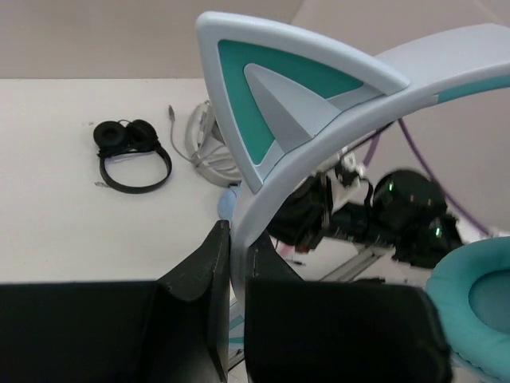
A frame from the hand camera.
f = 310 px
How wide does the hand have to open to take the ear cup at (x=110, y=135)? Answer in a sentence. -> It's about 6.6cm across.
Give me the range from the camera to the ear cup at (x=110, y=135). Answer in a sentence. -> The camera is 66.0cm from the ear cup at (x=110, y=135).
